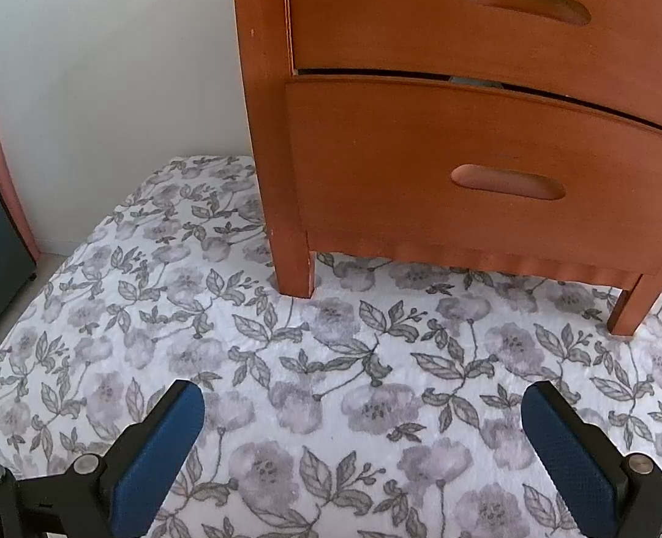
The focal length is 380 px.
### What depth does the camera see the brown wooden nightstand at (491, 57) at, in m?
0.221 m.

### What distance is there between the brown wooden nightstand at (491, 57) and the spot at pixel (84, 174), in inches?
45.5 in.

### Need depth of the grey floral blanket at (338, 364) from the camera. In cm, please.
39.7 cm.

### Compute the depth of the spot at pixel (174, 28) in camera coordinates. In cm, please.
60.4 cm.

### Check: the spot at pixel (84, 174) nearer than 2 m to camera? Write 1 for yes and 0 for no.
1

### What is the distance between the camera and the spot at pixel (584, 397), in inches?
13.0 in.

